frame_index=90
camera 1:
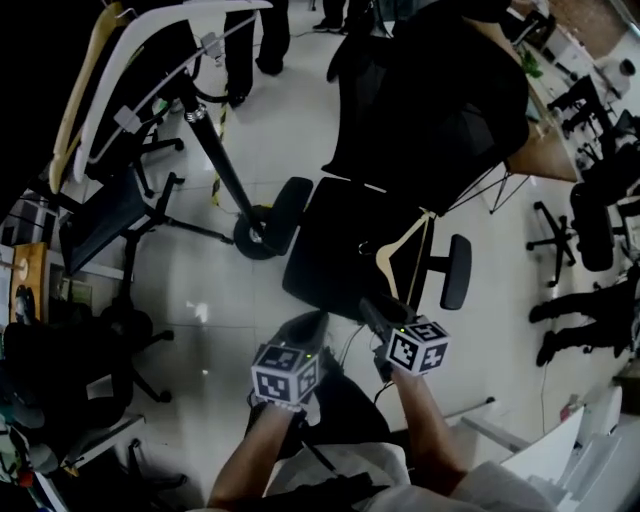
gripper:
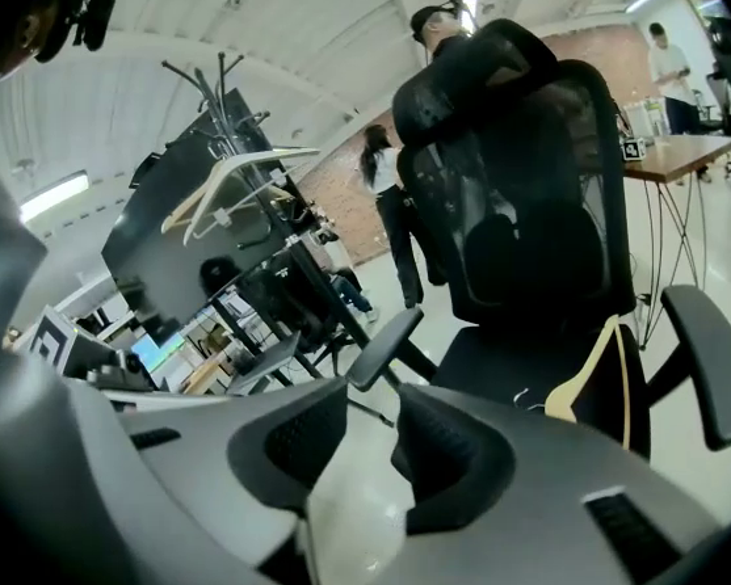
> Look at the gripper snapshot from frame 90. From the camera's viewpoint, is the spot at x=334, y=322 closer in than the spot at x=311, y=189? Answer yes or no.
yes
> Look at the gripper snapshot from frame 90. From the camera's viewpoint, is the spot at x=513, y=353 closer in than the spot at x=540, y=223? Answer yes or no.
no
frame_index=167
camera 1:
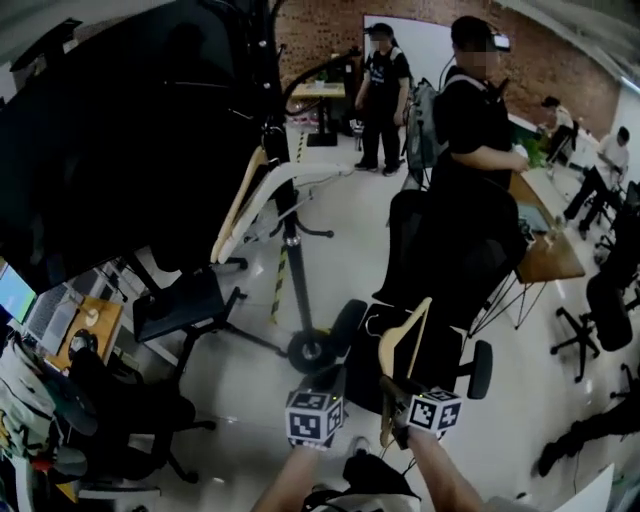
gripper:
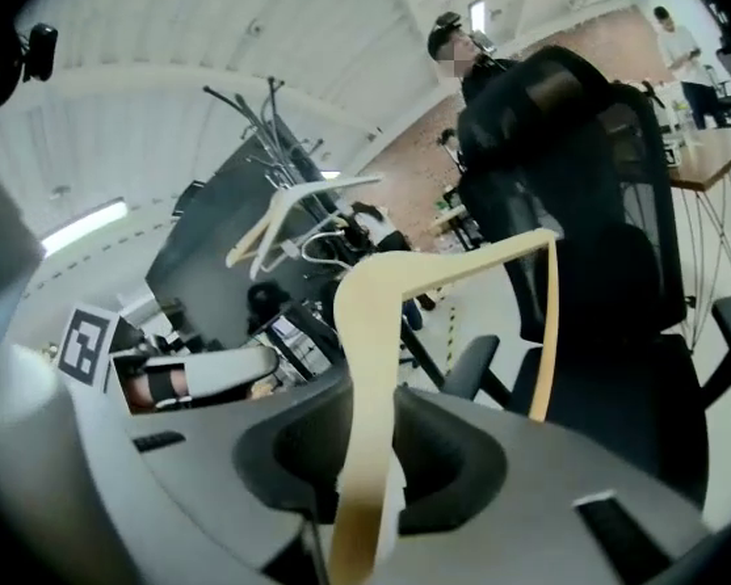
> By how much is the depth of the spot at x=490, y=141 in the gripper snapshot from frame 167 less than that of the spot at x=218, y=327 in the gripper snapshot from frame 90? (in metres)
1.57
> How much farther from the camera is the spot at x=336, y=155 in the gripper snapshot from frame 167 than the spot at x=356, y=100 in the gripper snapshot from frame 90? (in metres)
0.69
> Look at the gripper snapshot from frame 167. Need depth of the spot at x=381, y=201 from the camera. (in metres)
3.79
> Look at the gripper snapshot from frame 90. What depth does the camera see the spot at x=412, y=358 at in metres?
0.49
